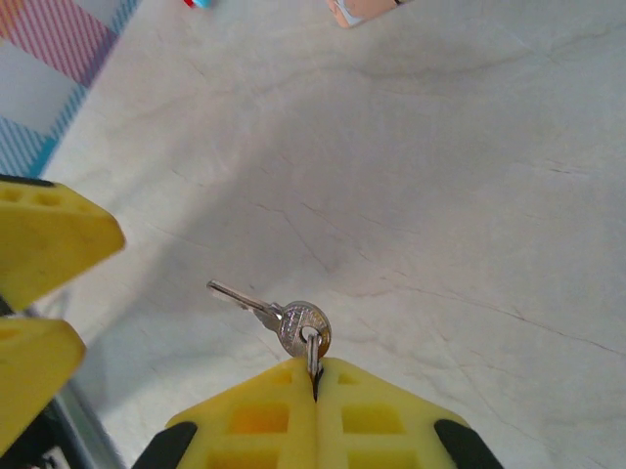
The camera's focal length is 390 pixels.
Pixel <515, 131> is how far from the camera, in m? Roughly 0.217 m from the viewpoint.
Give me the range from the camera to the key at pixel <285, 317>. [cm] Depth: 9.3 cm.
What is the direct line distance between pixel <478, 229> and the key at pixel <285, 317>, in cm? About 15.9 cm, straight-line.
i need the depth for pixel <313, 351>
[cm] 8.9 cm from the camera.
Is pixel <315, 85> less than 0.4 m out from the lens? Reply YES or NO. YES.
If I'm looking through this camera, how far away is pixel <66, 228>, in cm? Pixel <66, 228> sits about 14.8 cm away.
